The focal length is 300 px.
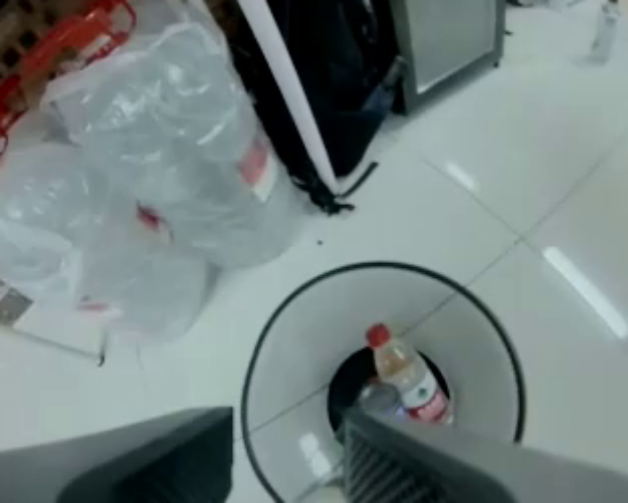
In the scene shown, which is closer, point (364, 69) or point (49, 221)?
point (49, 221)

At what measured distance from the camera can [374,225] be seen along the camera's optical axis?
0.598 m

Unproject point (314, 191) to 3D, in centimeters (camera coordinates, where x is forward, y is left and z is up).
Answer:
(62.9, -0.1, 12.6)

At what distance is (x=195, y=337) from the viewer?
1.935 feet

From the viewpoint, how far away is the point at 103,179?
38.0cm

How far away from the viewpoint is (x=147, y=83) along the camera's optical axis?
299 mm

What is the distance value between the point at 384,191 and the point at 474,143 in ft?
0.781

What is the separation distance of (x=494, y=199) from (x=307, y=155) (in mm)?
369

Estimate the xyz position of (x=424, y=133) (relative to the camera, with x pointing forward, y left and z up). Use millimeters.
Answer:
(675, -258, 275)

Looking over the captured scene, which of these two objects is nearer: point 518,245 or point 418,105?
point 518,245

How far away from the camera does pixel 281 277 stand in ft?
1.970

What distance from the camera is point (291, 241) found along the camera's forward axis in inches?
24.87

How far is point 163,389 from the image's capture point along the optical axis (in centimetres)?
55.2

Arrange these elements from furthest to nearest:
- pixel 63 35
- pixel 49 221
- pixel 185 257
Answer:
pixel 185 257 → pixel 49 221 → pixel 63 35

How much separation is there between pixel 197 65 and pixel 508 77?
797 mm

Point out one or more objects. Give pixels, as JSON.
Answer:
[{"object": "bottle", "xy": [402, 379]}]

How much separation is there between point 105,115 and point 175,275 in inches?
12.52

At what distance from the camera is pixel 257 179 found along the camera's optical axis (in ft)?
1.589
